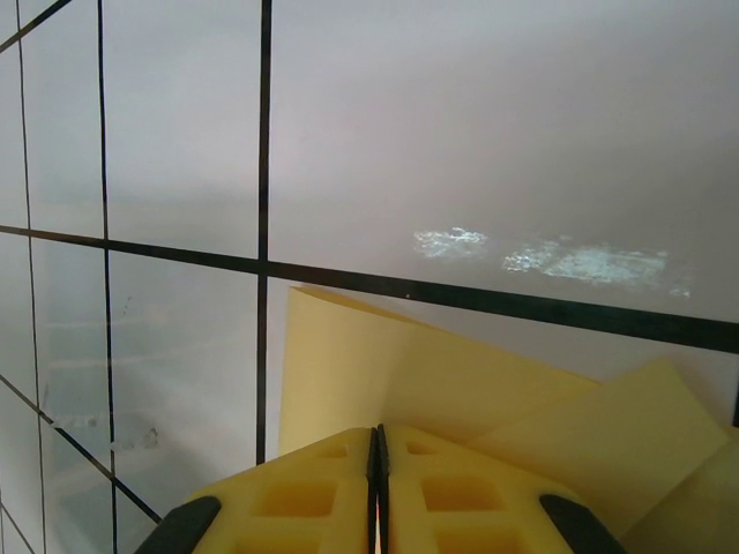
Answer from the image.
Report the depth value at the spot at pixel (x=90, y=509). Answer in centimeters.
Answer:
21 centimeters
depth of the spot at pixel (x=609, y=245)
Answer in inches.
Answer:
3 inches
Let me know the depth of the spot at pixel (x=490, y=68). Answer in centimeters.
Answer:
8 centimeters
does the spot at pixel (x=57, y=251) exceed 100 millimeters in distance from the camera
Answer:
Yes
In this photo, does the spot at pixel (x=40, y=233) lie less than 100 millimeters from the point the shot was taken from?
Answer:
No
